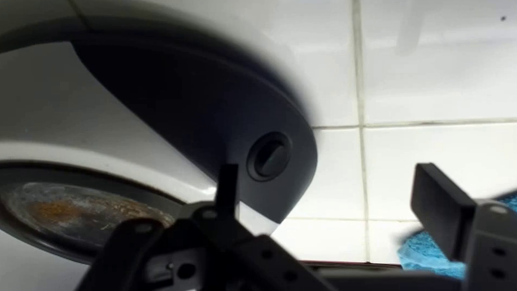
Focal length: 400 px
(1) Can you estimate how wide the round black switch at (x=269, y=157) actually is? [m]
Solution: About 0.025 m.
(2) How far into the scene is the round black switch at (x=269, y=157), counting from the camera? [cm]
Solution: About 17.8 cm.
